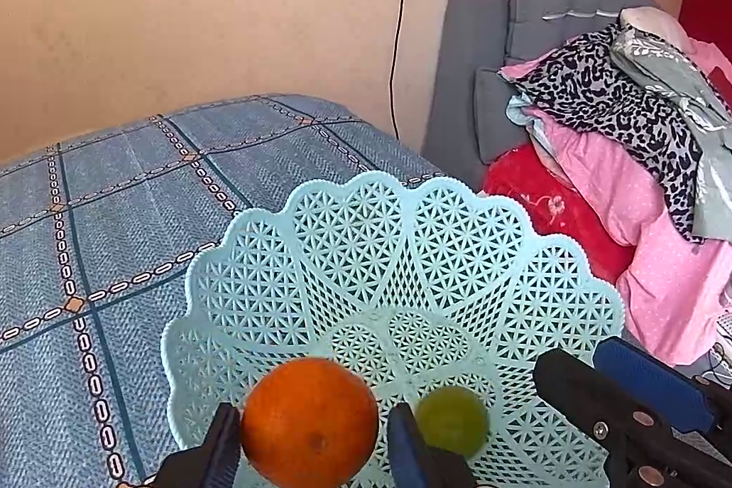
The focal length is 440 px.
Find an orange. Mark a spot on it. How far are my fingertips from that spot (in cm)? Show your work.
Where the fingertips would meet: pixel (309, 421), depth ≈ 13.1 cm
Orange: pixel (309, 429), depth ≈ 10.4 cm
Ahead = object depth - fingertip depth = 10.4 - 13.1 = -2.7 cm
Right of the fingertips ≈ 0.0 cm
Down from the fingertips ≈ -0.5 cm
Distance = sqrt(ahead^2 + right^2 + down^2) = sqrt((-2.7)^2 + 0.0^2 + (-0.5)^2) = 2.7 cm
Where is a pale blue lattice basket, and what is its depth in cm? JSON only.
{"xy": [427, 288], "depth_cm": 25.5}
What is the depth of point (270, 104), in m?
0.473
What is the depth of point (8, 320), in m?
0.237
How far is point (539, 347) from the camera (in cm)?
21.2
